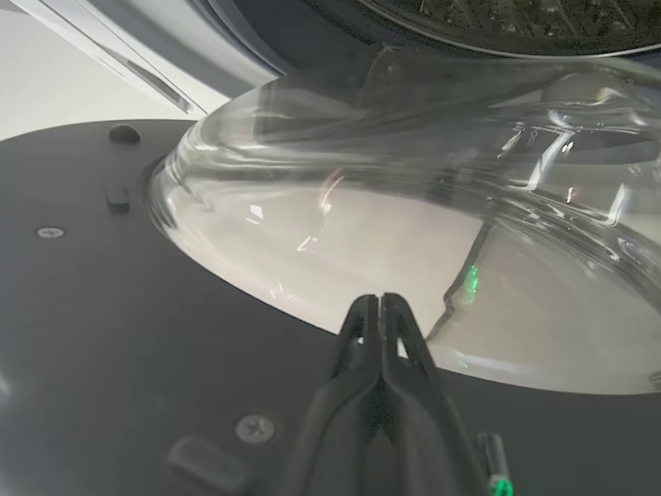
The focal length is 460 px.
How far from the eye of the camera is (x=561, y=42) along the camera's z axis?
31.9cm

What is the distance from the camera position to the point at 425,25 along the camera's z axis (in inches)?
13.30

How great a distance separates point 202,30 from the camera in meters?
0.29

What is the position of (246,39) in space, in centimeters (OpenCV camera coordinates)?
(-5.1, -12.6, 28.1)

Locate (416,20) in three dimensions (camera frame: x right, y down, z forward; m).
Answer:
(0.064, -0.170, 0.337)

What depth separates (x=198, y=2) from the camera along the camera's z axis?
0.25 metres

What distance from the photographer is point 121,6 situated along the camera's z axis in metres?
0.28

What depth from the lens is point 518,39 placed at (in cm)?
33.0

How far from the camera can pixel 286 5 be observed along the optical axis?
290 millimetres

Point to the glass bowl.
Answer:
(469, 206)

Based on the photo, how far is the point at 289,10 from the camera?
292 mm
